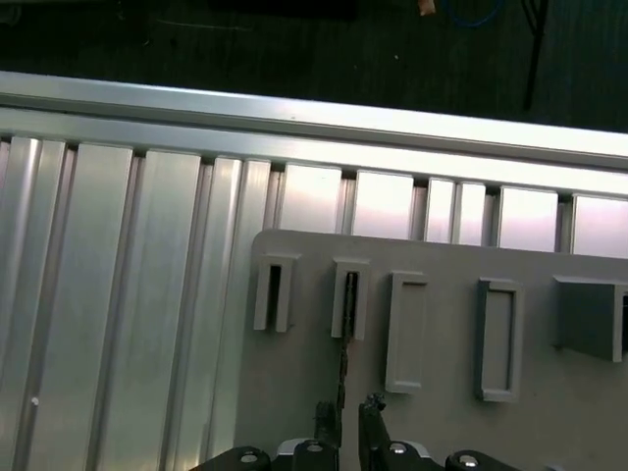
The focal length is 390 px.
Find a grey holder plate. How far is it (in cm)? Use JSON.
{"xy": [465, 326], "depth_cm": 20.0}
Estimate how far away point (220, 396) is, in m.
0.207
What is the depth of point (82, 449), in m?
0.206
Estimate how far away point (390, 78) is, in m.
1.027
